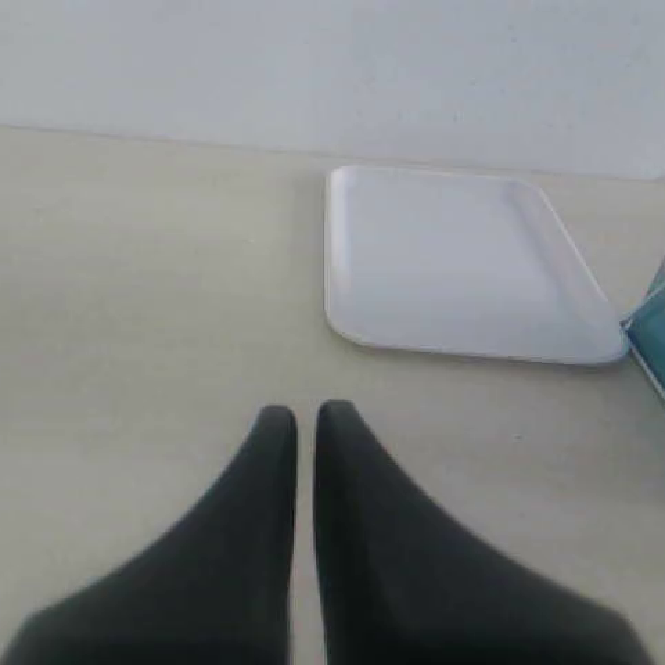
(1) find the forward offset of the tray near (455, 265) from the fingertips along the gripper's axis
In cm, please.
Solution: 39.2
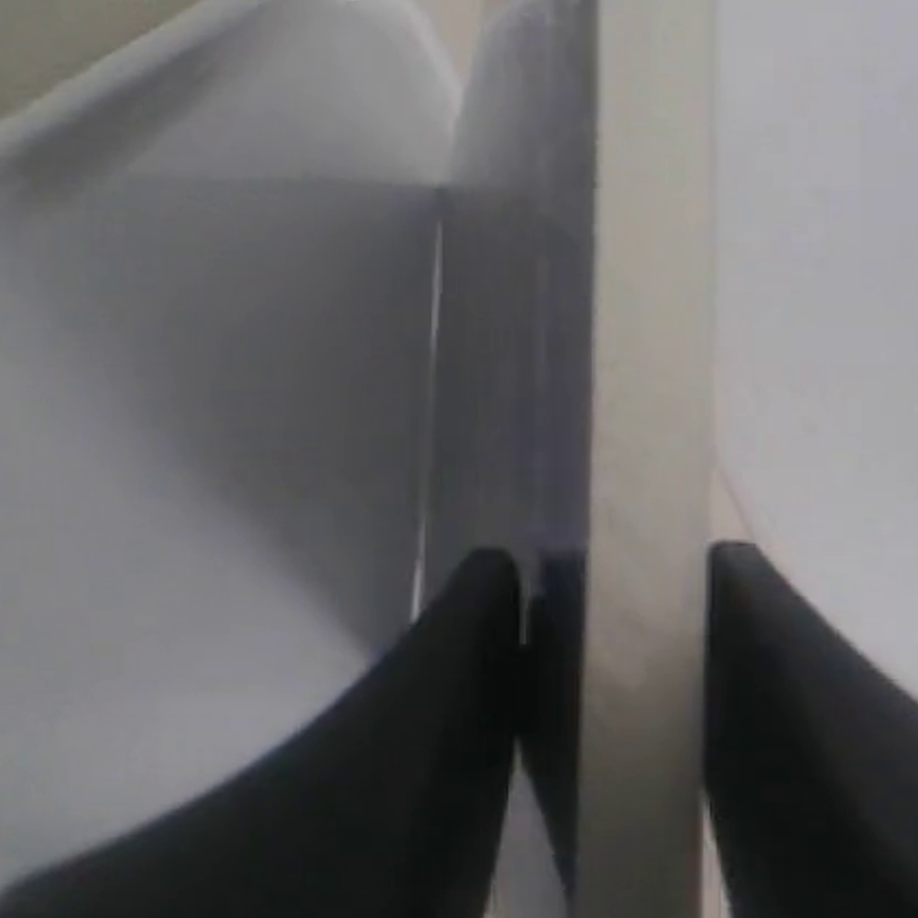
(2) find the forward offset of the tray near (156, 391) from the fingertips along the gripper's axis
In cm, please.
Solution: 12.7
